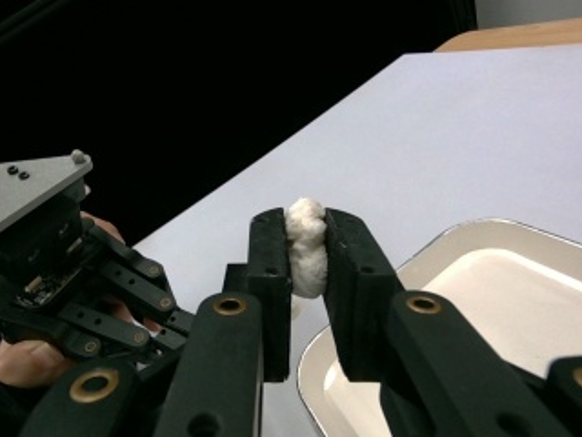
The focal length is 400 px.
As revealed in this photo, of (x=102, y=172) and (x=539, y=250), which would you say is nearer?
(x=539, y=250)

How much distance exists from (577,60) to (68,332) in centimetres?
44.2

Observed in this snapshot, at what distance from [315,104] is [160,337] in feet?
2.948

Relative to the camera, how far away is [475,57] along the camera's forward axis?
46.1 centimetres

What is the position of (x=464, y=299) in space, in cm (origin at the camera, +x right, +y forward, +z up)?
(9.4, 21.9, -4.4)

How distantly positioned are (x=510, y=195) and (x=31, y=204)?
280mm

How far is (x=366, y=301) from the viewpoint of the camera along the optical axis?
7.8cm

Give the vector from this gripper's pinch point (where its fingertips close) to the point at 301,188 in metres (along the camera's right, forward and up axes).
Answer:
(0.007, 0.305, 0.038)

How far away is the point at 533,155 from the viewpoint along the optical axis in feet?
0.941

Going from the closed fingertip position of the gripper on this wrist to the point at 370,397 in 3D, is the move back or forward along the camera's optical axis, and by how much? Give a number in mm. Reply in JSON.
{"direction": "forward", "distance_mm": 89}

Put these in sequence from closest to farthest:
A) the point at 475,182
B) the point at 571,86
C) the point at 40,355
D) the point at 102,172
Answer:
the point at 40,355 < the point at 475,182 < the point at 571,86 < the point at 102,172

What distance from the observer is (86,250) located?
0.220 m

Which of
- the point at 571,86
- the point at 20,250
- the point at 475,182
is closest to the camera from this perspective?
the point at 20,250

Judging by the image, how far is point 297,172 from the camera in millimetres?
452

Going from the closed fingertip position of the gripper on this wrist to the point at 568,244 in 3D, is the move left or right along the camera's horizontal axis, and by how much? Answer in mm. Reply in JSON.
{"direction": "right", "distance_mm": 130}

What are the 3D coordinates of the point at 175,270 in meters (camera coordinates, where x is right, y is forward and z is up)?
(-0.122, 0.411, -0.055)

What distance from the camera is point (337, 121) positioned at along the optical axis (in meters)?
0.513

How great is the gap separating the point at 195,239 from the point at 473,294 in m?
0.306

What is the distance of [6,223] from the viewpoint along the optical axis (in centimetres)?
16.9

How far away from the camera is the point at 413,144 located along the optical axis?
376 mm

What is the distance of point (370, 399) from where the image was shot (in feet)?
0.659

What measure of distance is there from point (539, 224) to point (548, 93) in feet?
0.528

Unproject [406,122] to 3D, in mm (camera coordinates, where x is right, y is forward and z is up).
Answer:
(120, 418, 99)

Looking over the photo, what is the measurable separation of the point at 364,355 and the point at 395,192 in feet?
0.870

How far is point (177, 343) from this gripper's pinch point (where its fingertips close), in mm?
133

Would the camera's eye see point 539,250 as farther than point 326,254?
Yes
